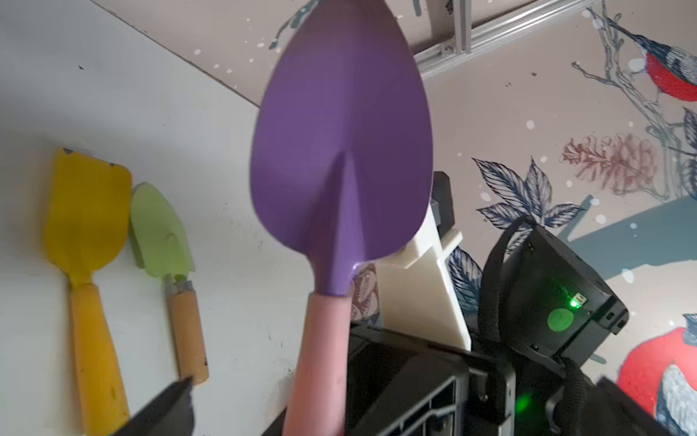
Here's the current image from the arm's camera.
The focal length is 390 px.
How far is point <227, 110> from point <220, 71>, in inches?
3.5 in.
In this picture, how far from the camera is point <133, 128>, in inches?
17.1 in.
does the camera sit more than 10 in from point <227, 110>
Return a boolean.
True
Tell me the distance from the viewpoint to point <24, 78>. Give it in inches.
13.4 in.
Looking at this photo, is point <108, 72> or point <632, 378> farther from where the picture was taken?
Point <632, 378>.
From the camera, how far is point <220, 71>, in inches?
26.7 in.
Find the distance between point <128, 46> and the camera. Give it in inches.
18.3 in.
